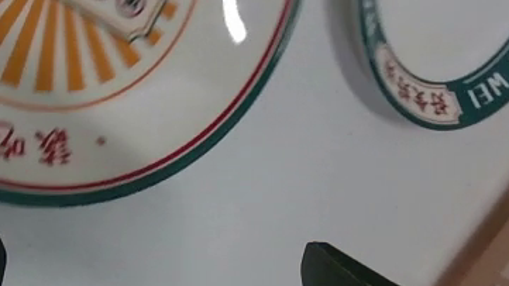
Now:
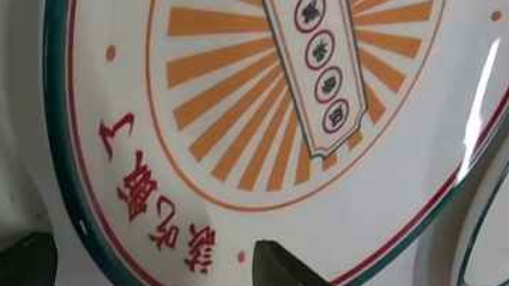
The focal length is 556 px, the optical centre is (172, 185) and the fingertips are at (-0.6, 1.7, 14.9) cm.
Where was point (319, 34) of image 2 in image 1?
out of view
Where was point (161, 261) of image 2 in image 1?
[15, 167]
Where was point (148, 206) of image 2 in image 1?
out of view
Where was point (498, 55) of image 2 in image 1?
out of view
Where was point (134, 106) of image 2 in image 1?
out of view
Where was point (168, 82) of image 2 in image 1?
out of view
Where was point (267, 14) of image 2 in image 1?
out of view
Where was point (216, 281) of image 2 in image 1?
[82, 165]
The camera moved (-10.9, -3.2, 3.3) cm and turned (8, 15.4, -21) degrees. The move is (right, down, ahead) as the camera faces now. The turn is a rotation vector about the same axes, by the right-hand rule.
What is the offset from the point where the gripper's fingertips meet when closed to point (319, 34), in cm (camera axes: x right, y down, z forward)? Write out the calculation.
Same point in image 1: out of view, so can't triangulate
Estimated depth ≈ 16.6 cm
Right of the camera = (x − centre x) × depth ÷ focal length = (319 − 172) × 16.6 ÷ 556 = 4.4 cm
Down from the camera = (y − centre y) × depth ÷ focal length = (34 − 185) × 16.6 ÷ 556 = -4.5 cm
From the fingertips = (right, down, depth) − fingertips = (4.4, -4.5, 16.6) − (-0.6, 1.7, 14.9) = (5.0, -6.2, 1.7) cm
Would closing now pinch that exact spot? no
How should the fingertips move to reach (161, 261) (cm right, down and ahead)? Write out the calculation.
Same point in image 1: (15, 167)
Lens distortion: small
With the camera's turn undone = (15, 167) rotated by (-8, -15.4, 21) degrees = (-155, 155)
Parallax in x = -155 − 161 = -316 px
Pixels from centre = -155 − 172 = -327 px
Depth = (focal length × move right − pixels from centre × move ahead) ÷ parallax = (556 × (-10.9) − (-327) × 3.3) ÷ (-316) = (-6060.4 − (-1079.1)) ÷ (-316) = -4981.3 ÷ (-316) = 15.8 cm
Right of the camera = (x − centre x) × depth ÷ focal length = (161 − 172) × 15.8 ÷ 556 = -0.3 cm
Down from the camera = (y − centre y) × depth ÷ focal length = (261 − 185) × 15.8 ÷ 556 = 2.2 cm
From the fingertips = (right, down, depth) − fingertips = (-0.3, 2.2, 15.8) − (-0.6, 1.7, 14.9) = (0.3, 0.5, 0.9) cm
Would closing now pinch that exact spot? yes
